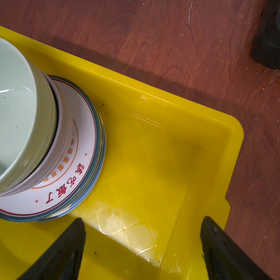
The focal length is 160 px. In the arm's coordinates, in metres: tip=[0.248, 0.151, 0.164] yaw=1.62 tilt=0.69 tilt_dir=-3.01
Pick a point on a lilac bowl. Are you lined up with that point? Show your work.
Lilac bowl: pixel (63, 145)
Going straight down, the gripper lands at: (147, 193)
Offset right in the picture ≈ -0.095 m
Offset up in the picture ≈ 0.060 m
Picture right, in the arm's axes = (cos(yaw), sin(yaw)) = (cos(1.62), sin(1.62)) = (-0.049, 0.999)
Picture up, in the arm's axes = (-sin(yaw), cos(yaw)) = (-0.999, -0.049)
Move = offset right × picture right + offset up × picture up = -0.095 × (-0.049, 0.999) + 0.060 × (-0.999, -0.049) = (-0.055, -0.098) m
Target = tip + move = (0.248, 0.151) + (-0.055, -0.098) = (0.193, 0.053) m
Length of the move = √((-0.055)² + (-0.098)²) = 0.112 m
Lined up (within 0.02 m)? 0.112 ≥ 0.02, so no
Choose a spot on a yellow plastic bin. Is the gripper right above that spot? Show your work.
Yellow plastic bin: pixel (169, 157)
Going straight down, the gripper lands at: (147, 193)
Offset right in the picture ≈ 0.037 m
Offset up in the picture ≈ 0.051 m
Picture right, in the arm's axes = (cos(yaw), sin(yaw)) = (cos(1.62), sin(1.62)) = (-0.049, 0.999)
Picture up, in the arm's axes = (-sin(yaw), cos(yaw)) = (-0.999, -0.049)
Move = offset right × picture right + offset up × picture up = 0.037 × (-0.049, 0.999) + 0.051 × (-0.999, -0.049) = (-0.053, 0.034) m
Target = tip + move = (0.248, 0.151) + (-0.053, 0.034) = (0.195, 0.185) m
Length of the move = √((-0.053)² + 0.034²) = 0.063 m
Lined up (within 0.02 m)? 0.063 ≥ 0.02, so no
